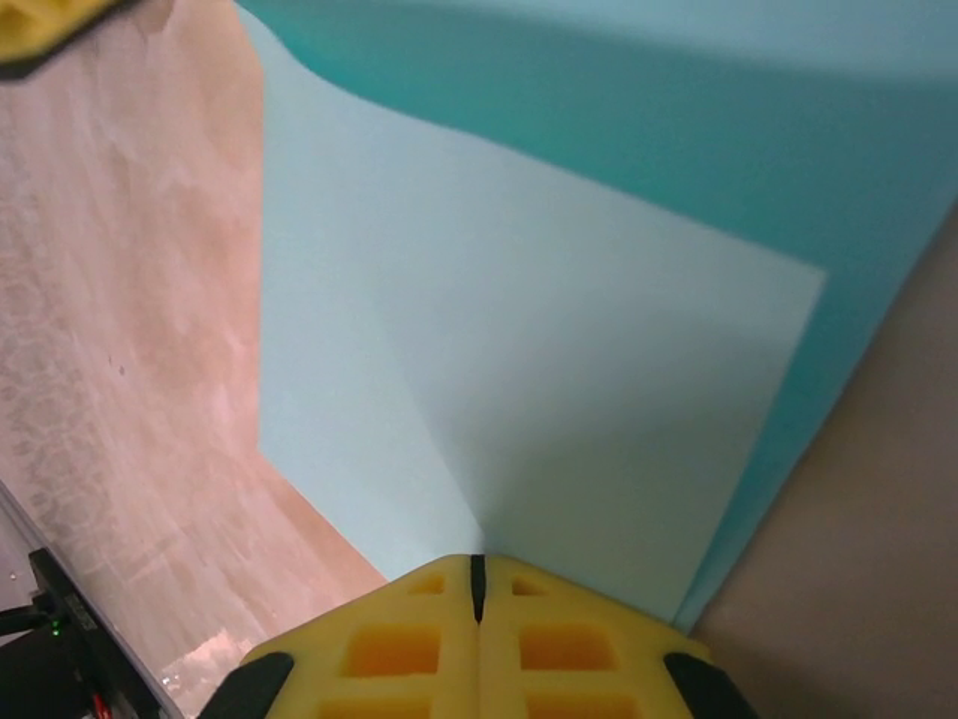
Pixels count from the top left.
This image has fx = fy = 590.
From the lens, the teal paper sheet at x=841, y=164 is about 4.9 cm away.
